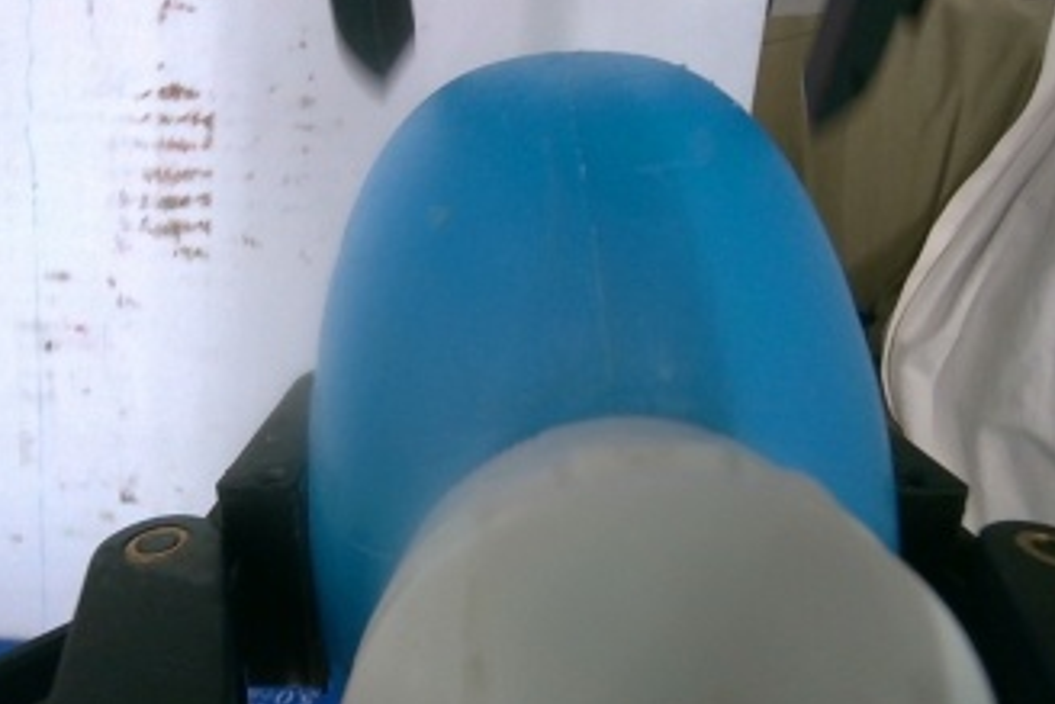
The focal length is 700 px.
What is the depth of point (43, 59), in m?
0.289
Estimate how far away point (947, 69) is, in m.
0.369
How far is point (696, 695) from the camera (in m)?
0.054
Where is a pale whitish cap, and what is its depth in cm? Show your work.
Location: (648, 596)
Endpoints: (390, 583), (921, 583)
Apparent size = 921 - 390 = 531 px
Physical size ~ 4.7 cm
Depth = focal length * physical size / apparent size = 700 * 4.7 / 531 = 6.2 cm
